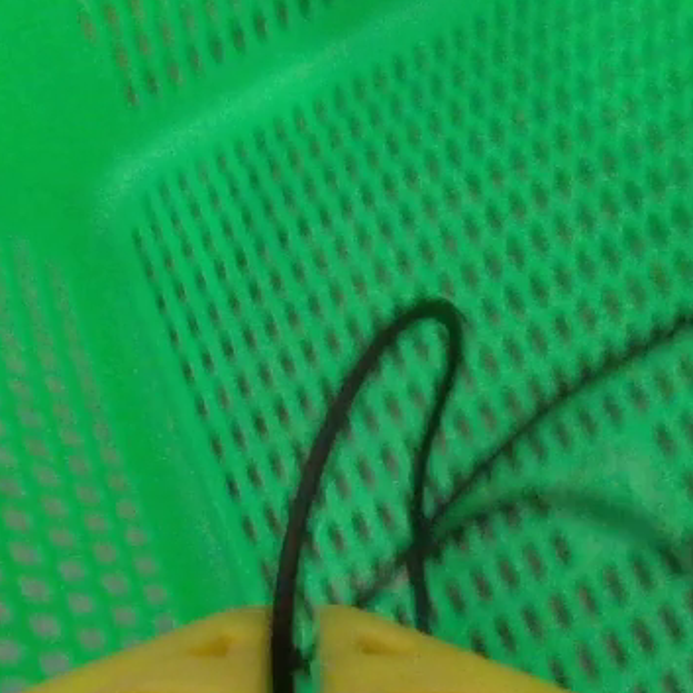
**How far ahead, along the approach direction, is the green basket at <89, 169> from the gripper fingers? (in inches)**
6.3 in

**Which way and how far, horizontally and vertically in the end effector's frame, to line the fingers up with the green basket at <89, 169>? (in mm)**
left: 62 mm and up: 22 mm

